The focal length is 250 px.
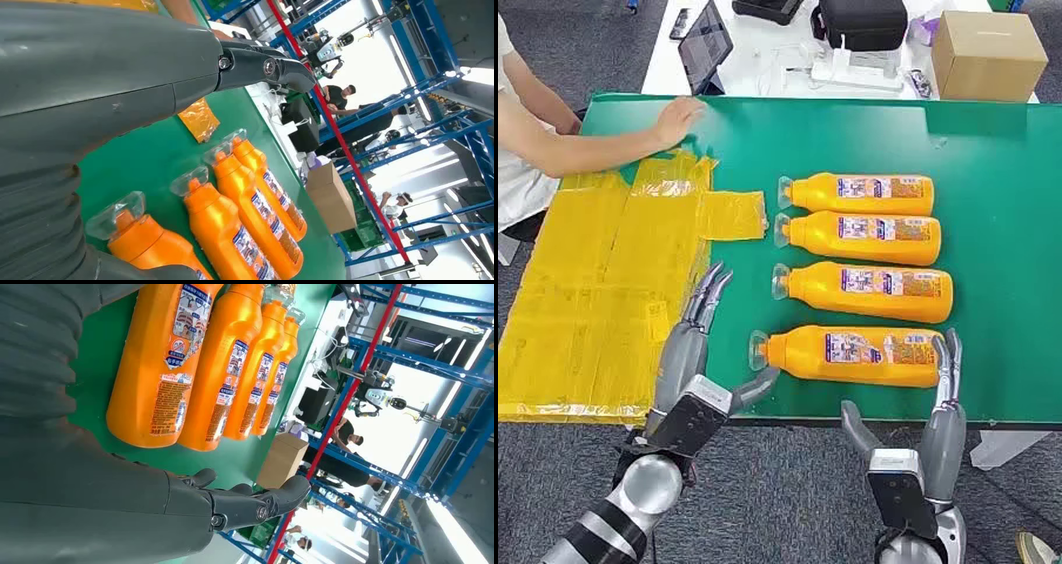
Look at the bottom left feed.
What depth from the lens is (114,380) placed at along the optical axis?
0.268 metres

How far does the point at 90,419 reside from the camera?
0.265 m
